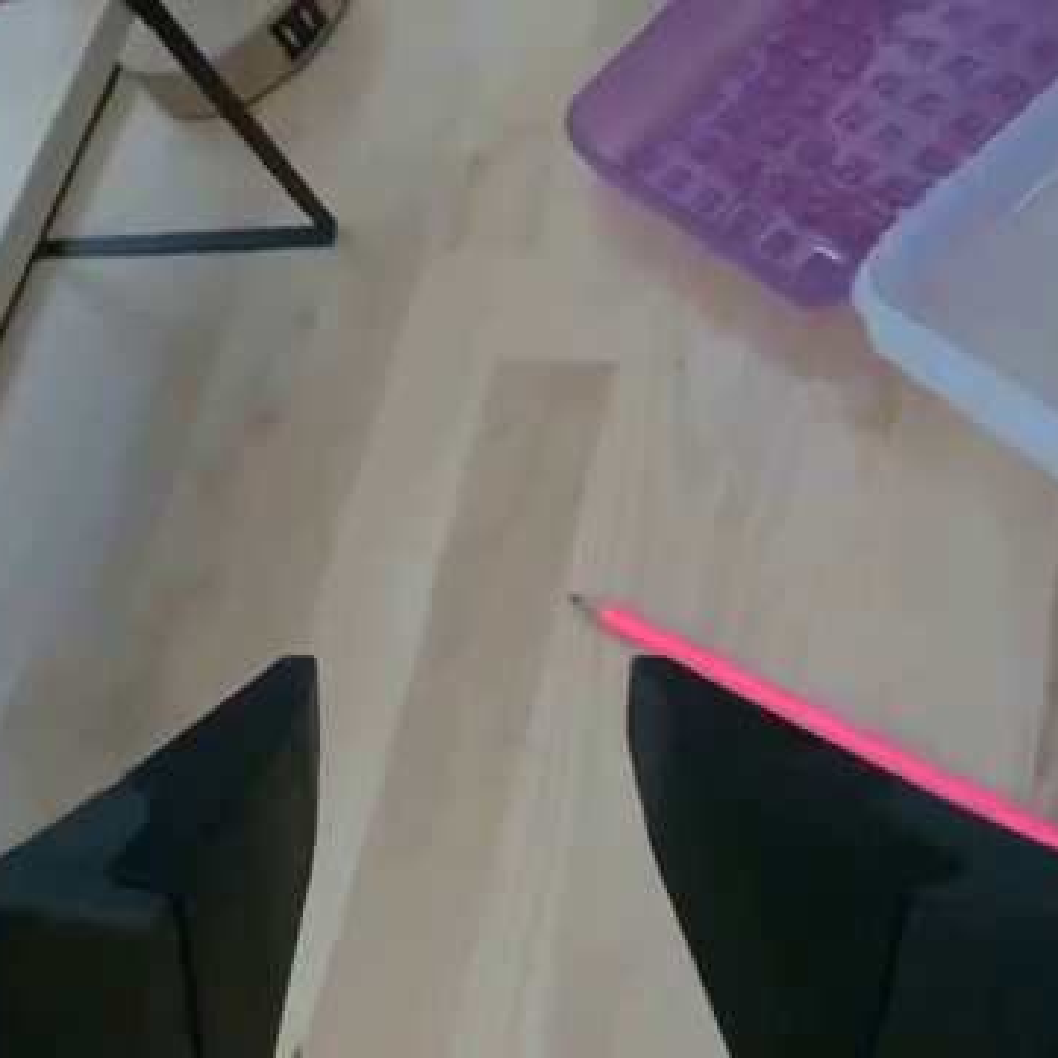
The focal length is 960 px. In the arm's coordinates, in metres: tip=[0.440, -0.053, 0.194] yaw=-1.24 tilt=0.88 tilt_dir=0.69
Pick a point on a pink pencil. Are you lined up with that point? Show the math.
Pink pencil: at (609, 615)
Going straight down, the gripper lands at: (701, 878)
Error right in the picture ≈ -0.017 m
Error up in the picture ≈ 0.082 m
Picture right, in the arm's axes = (cos(yaw), sin(yaw)) = (cos(-1.24), sin(-1.24)) = (0.325, -0.946)
Picture up, in the arm's axes = (-sin(yaw), cos(yaw)) = (0.946, 0.325)
Move = error right · picture right + error up · picture up = -0.017 · (0.325, -0.946) + 0.082 · (0.946, 0.325) = (0.072, 0.043) m
Target = tip + move = (0.440, -0.053) + (0.072, 0.043) = (0.512, -0.010) m
Distance to move = √(0.072² + 0.043²) = 0.084 m
Lined up (within 0.02 m)? 0.084 ≥ 0.02, so no
